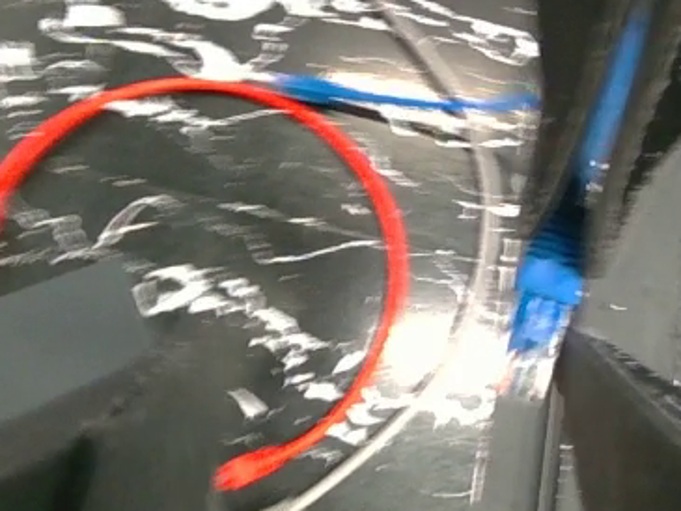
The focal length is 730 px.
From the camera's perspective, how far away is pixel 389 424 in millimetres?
374

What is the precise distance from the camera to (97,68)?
1.322 feet

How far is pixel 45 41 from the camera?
0.404 m

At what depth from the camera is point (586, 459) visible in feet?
0.390

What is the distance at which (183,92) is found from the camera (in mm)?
404

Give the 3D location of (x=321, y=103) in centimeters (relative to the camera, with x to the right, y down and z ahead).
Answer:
(-1.0, -8.5, 40.9)

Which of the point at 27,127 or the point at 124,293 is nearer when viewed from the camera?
the point at 124,293

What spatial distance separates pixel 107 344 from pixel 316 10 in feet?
0.717

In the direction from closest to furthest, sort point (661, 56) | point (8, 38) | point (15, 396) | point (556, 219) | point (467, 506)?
point (661, 56) → point (556, 219) → point (15, 396) → point (467, 506) → point (8, 38)

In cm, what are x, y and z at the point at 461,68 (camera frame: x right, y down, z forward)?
(7.2, -11.0, 42.2)

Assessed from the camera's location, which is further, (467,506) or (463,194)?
(463,194)

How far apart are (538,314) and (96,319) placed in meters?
0.262

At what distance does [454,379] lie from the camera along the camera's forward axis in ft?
1.255

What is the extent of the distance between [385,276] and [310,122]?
0.095 metres

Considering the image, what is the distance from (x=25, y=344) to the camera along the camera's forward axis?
345 mm

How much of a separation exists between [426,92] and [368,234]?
3.61 inches

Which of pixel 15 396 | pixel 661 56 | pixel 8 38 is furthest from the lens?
pixel 8 38

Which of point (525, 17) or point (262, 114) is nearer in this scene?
point (262, 114)

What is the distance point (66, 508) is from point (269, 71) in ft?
1.186

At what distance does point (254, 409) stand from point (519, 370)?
0.254m

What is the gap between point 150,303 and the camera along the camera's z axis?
379 millimetres

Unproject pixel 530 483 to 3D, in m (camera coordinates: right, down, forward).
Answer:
(0.100, 0.120, 0.374)

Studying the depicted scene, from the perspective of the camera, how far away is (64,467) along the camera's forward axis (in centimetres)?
7.5
